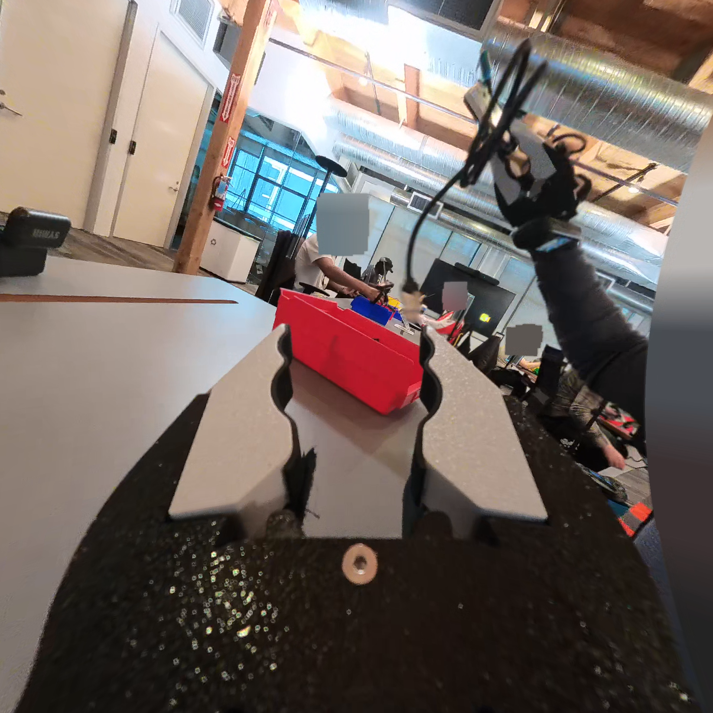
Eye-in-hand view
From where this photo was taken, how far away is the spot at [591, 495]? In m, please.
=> approx. 0.064m
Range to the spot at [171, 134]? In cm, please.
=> approx. 399.2cm
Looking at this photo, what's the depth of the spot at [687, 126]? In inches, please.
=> approx. 78.7in
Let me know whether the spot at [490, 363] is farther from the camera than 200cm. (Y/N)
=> Y
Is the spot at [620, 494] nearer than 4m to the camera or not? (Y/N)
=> Y
